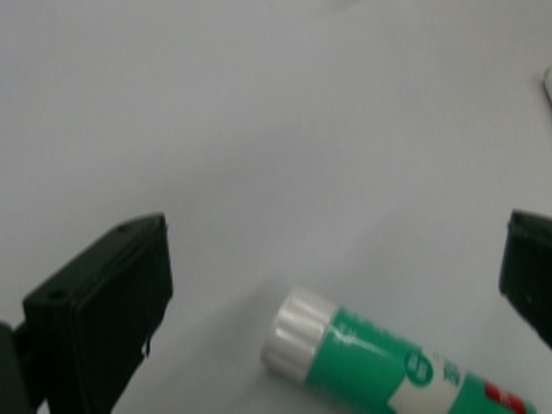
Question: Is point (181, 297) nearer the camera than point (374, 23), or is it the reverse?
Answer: Point (181, 297).

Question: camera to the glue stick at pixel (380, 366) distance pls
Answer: Approximately 0.097 metres.

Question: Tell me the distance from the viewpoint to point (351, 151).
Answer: Approximately 0.175 metres.

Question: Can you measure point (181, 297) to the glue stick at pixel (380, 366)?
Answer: Approximately 0.073 metres.

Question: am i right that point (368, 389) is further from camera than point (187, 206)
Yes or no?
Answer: No.

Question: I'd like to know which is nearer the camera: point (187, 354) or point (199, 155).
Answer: Point (187, 354).

